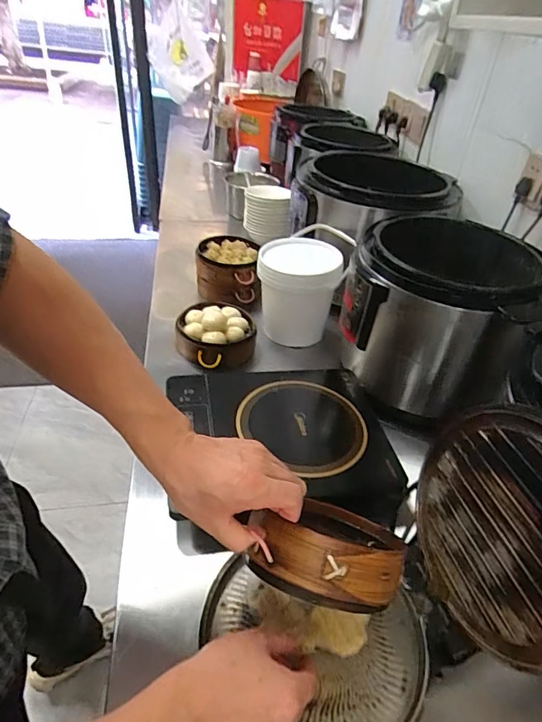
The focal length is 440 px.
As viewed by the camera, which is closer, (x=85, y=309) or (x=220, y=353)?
(x=85, y=309)

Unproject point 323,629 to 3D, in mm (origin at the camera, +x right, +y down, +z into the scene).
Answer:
(56, 283, 448)

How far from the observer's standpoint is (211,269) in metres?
1.054

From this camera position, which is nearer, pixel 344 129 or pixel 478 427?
pixel 478 427

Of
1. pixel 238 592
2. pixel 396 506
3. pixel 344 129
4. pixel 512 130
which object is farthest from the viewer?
pixel 344 129

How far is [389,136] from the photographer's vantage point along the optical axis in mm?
1517

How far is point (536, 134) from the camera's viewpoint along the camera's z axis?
1.005 metres

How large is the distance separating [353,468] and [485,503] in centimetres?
23.9

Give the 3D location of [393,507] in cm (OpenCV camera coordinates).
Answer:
(18.5, 21.9, 63.7)

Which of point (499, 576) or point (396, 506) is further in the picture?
point (396, 506)

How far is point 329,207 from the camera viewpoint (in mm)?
974

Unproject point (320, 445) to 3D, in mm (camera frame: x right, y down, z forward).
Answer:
(89, 151, 772)

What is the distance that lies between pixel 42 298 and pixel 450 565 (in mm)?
494

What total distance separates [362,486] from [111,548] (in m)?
1.051

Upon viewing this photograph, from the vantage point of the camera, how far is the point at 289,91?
238.3 cm

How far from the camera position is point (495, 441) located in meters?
0.441

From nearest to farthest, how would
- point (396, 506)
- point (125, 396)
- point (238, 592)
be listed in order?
point (125, 396)
point (238, 592)
point (396, 506)

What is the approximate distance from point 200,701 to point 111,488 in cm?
135.1

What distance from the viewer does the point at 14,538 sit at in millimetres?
330

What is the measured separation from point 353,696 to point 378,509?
9.96 inches

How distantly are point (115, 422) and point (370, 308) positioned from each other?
0.484 m

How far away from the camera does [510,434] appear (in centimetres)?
42.6

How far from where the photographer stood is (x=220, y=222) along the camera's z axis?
1.577 metres
